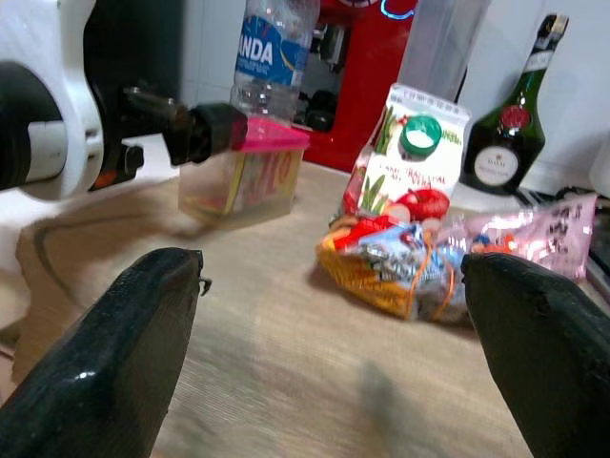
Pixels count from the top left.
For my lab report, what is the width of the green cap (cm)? ~2.7 centimeters
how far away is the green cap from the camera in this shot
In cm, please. ~27.8 centimeters
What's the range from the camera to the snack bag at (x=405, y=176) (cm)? ~28.5 centimeters
